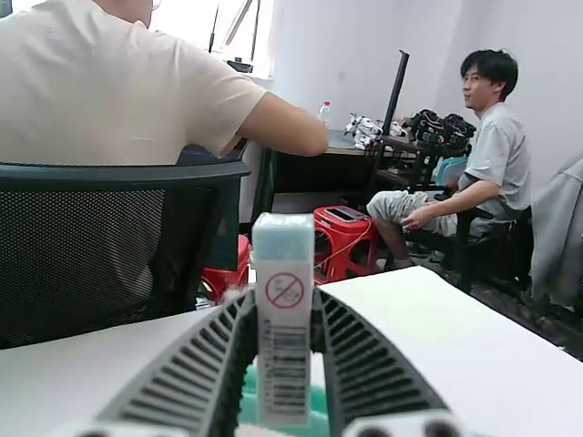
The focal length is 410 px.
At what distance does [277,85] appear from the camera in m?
2.73

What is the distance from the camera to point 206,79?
59.5 cm

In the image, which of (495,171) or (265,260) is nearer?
(265,260)

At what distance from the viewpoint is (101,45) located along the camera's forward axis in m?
0.53

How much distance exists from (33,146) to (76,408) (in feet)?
1.04

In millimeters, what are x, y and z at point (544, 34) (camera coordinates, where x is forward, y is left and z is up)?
(2459, -1508, 1117)

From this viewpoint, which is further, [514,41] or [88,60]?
[514,41]

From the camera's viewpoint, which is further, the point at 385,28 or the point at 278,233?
the point at 385,28

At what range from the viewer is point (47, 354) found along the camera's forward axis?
43.4 centimetres

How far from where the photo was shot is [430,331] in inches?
21.49

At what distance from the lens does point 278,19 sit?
2.59m

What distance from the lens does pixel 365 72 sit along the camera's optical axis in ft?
9.71

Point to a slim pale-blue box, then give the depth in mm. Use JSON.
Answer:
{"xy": [283, 264], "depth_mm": 116}

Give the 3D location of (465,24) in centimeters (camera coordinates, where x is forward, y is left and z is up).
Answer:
(286.8, -119.9, 136.5)

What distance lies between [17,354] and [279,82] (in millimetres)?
2533

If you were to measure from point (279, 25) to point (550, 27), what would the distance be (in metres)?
1.62

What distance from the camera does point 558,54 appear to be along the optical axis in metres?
2.40

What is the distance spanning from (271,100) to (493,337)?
0.46 metres
